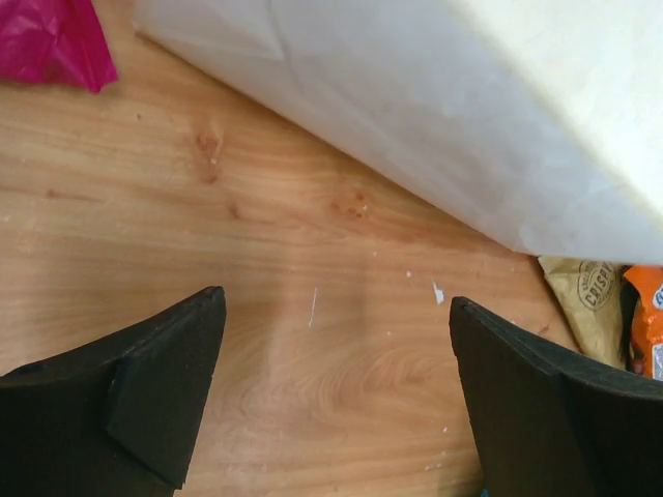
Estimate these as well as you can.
[request] Would a gripper entering from the left border of the photo reach the tan packet near (585,287) sooner than one entering from the right border?
[reply] No.
[request] Starting at the middle of the photo, does the path to the tan packet near (585,287) head away from or towards the right border?
[reply] Towards.
